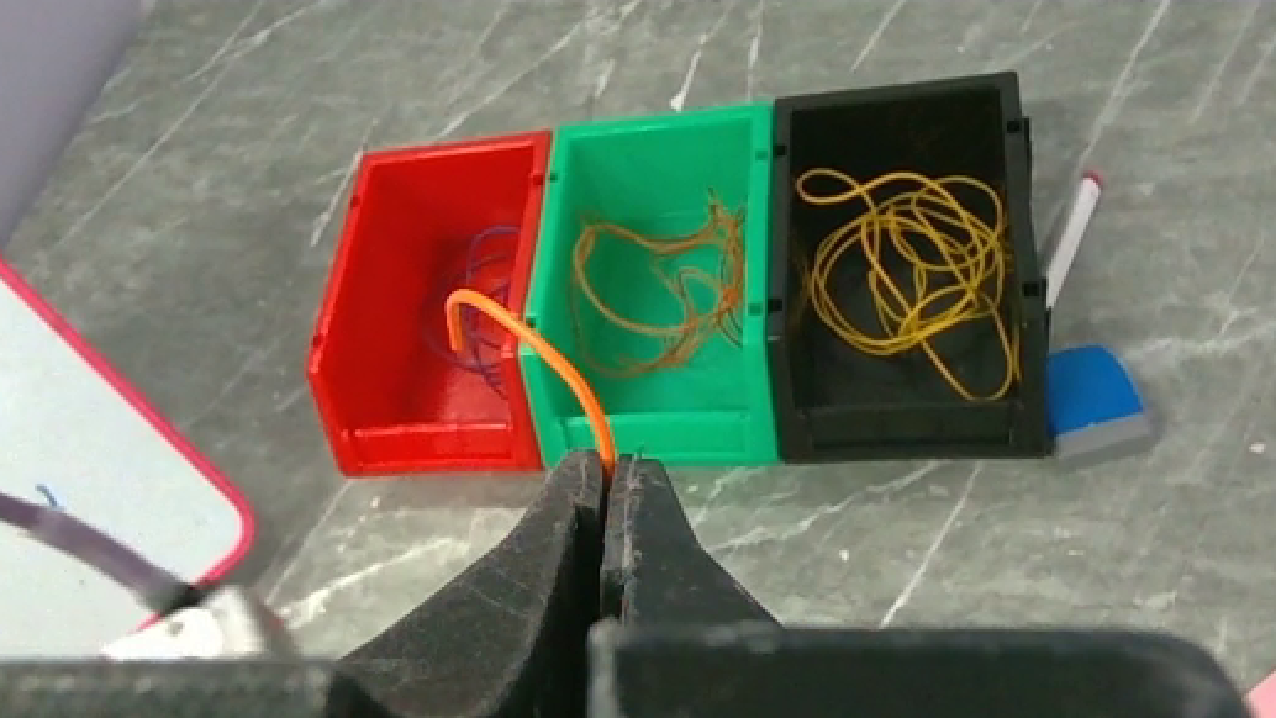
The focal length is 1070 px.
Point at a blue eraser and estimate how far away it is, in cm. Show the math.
Position in the image: (1099, 425)
Endpoints: (1087, 347), (1109, 458)
Apparent size = √((1109 − 1087)² + (458 − 347)²) = 113 px
Physical size ≈ 5.4 cm
Distance = focal length × physical size ÷ apparent size = 1070 × 5.4 ÷ 113 = 51.1 cm
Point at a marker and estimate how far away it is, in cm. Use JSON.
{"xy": [1094, 181], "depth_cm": 55.8}
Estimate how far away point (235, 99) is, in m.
0.805
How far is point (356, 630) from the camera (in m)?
0.567
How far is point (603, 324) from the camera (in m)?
0.599
